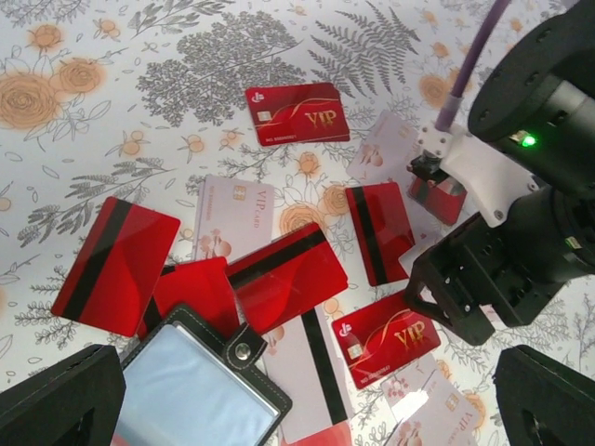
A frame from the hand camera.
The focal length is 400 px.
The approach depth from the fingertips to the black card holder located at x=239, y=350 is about 121 millimeters.
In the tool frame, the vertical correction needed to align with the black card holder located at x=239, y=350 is 107 millimeters down.
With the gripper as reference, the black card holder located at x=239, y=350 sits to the left.
